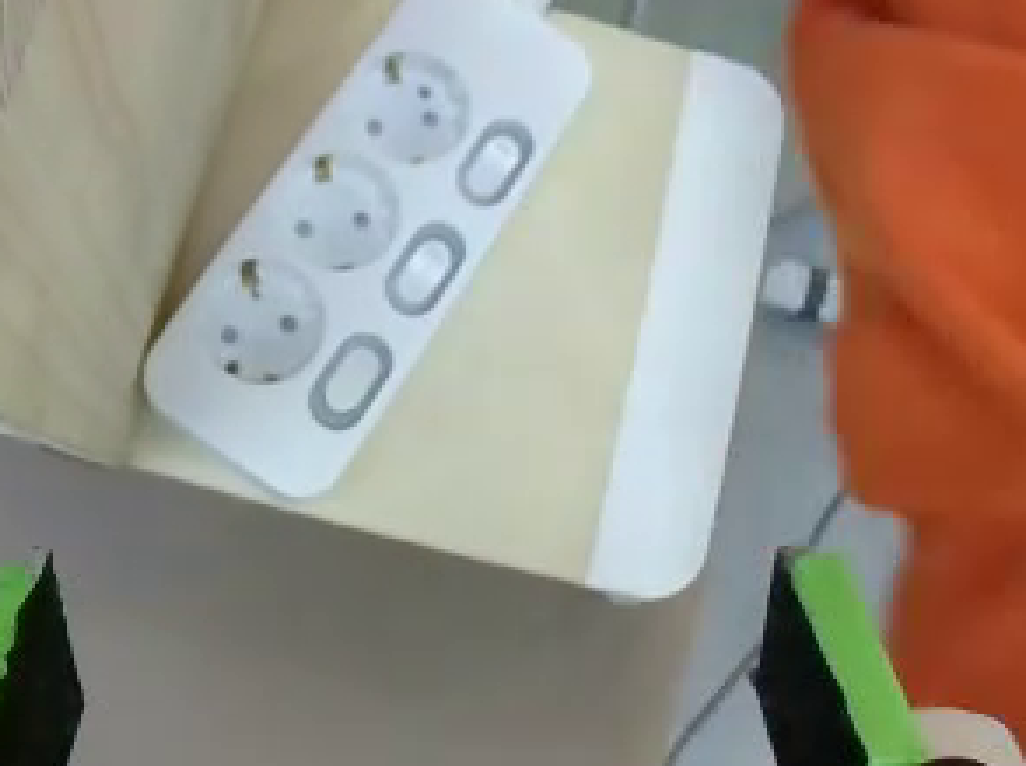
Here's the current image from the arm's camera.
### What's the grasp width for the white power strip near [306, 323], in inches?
Probably around 2.8 inches.

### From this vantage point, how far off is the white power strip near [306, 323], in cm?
Roughly 37.8 centimetres from the viewpoint.

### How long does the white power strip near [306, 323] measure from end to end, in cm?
Best guess, 17.7 centimetres.

